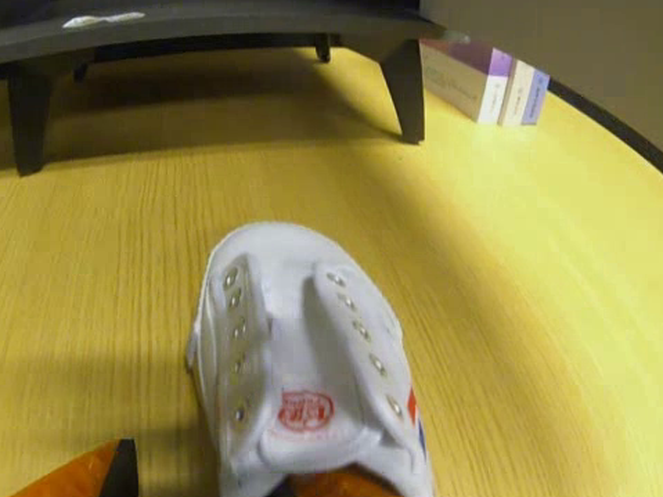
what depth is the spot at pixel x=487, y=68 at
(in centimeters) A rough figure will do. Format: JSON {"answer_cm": 41}
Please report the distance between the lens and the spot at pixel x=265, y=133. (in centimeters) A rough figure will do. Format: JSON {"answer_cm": 37}
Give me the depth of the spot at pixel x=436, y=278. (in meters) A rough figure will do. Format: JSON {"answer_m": 0.25}
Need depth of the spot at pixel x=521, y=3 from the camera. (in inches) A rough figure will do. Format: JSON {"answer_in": 8}
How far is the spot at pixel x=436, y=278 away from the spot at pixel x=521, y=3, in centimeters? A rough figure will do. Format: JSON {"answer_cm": 19}
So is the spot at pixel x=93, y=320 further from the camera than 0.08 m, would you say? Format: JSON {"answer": true}
